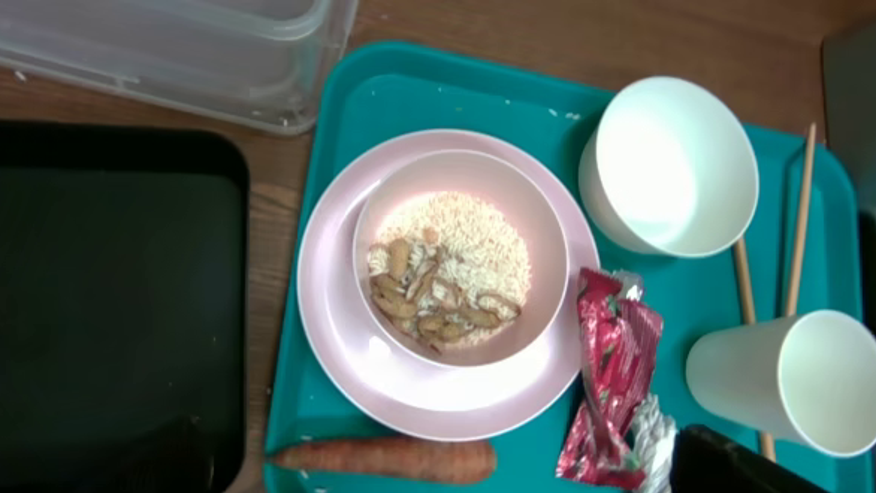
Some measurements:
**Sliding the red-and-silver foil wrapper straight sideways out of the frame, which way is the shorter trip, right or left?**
right

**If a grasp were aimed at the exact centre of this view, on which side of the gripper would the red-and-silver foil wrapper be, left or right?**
right

